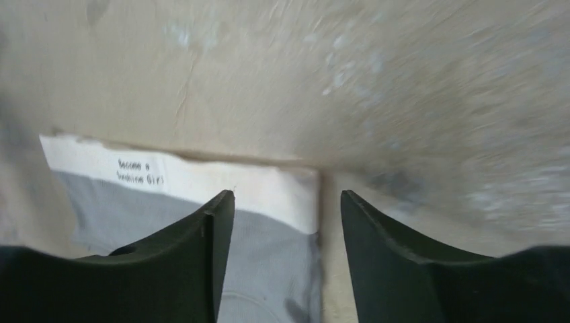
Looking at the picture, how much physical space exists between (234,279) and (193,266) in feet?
0.560

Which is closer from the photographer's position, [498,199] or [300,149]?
[498,199]

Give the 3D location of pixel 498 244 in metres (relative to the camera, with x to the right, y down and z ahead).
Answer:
(0.100, 0.038, 0.139)

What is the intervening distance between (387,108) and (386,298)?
0.299ft

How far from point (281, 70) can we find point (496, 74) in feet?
0.321

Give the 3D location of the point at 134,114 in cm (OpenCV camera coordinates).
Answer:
(-12.1, -4.0, 22.4)

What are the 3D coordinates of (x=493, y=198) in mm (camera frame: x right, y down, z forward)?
(93, 15, 133)

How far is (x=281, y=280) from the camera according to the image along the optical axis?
0.709ft

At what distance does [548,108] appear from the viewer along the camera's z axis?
0.113 metres

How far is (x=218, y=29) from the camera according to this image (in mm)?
165

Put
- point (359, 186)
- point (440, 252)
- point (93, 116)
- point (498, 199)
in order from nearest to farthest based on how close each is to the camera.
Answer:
point (440, 252)
point (498, 199)
point (359, 186)
point (93, 116)

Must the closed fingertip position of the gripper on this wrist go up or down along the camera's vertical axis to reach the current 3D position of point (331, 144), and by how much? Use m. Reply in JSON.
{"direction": "up", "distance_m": 0.027}

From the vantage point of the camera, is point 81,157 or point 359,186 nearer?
point 359,186

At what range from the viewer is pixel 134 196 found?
264 mm

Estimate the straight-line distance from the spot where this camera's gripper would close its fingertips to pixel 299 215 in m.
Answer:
0.041

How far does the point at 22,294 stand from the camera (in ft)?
0.114

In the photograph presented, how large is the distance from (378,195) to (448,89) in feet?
0.203

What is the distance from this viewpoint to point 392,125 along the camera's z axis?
142 millimetres

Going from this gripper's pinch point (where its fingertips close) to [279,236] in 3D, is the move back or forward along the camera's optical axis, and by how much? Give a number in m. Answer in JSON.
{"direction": "forward", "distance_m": 0.052}

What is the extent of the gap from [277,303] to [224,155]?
0.405ft

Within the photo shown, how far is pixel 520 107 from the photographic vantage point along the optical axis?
0.382 feet

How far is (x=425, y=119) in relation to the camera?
0.134m

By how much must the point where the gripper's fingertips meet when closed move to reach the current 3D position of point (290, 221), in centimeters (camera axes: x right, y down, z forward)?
(0.1, 2.1, 4.2)

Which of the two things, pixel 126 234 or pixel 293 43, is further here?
pixel 126 234

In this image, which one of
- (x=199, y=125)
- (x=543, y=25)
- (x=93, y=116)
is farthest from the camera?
(x=93, y=116)

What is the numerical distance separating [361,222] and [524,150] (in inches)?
3.14

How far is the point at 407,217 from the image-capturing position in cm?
15.5
